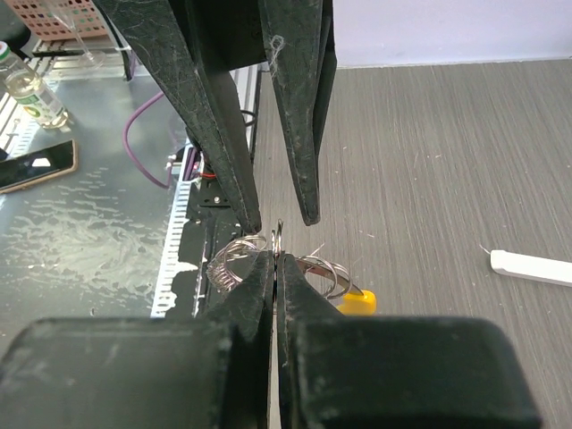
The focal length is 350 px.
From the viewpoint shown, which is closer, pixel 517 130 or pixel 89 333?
pixel 89 333

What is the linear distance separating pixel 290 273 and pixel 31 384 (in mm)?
87

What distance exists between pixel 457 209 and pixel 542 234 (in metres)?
0.127

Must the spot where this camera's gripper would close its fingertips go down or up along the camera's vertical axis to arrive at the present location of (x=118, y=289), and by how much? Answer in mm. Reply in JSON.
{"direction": "down", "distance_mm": 93}

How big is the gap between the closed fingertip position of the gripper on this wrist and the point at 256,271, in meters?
0.033

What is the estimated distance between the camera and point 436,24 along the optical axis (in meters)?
0.723

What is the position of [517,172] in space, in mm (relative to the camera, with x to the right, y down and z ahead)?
(404, -78, 593)

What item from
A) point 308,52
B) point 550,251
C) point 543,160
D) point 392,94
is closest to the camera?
point 308,52

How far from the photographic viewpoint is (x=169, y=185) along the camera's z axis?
63.9 centimetres

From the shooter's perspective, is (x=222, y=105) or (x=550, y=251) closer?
(x=222, y=105)

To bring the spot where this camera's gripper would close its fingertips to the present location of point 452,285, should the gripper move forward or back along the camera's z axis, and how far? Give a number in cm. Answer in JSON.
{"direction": "forward", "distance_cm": 36.2}

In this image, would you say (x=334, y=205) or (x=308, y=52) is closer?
(x=308, y=52)

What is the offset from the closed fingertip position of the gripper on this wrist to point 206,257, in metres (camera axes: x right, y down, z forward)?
(-0.119, 0.045, 0.415)

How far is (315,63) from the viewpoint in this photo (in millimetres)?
107

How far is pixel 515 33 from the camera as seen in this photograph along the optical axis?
28.77 inches

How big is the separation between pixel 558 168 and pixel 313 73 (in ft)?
2.193

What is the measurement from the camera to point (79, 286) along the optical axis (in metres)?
0.557

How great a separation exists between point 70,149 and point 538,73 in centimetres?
94.8

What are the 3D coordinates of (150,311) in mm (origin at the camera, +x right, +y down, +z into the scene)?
(-198, 141, 529)

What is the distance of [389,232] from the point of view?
0.560 metres

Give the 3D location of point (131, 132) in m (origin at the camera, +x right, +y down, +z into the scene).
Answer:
(-0.305, -0.175, 0.712)

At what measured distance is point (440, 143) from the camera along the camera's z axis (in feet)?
2.088

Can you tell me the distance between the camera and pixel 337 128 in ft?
2.214

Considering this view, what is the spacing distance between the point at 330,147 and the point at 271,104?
0.167m

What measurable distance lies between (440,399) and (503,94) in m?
0.819

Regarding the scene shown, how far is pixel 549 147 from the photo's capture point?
0.613 meters

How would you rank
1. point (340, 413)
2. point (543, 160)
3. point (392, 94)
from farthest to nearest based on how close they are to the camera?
point (392, 94) > point (543, 160) > point (340, 413)
